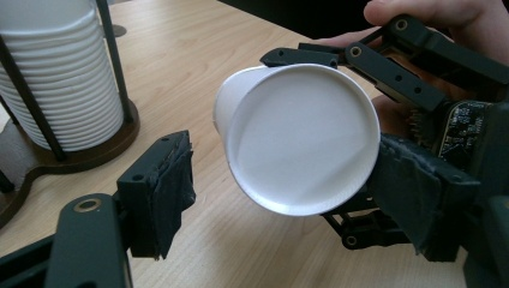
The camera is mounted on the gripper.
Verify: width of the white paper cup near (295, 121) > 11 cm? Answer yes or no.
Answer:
No.
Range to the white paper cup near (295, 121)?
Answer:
It's about 9.6 cm away.
